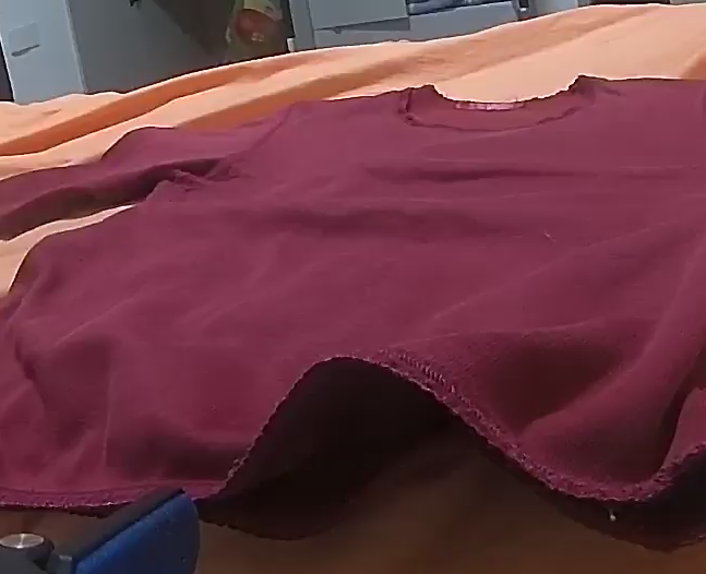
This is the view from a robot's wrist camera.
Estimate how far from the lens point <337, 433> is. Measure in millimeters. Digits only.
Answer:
204
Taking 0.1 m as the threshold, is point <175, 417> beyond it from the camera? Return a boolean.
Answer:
true
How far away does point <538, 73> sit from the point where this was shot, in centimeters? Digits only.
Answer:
70.5
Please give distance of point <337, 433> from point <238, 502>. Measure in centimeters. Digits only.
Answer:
3.5
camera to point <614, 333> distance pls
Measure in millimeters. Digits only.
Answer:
216
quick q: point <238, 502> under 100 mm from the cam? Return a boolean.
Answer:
false
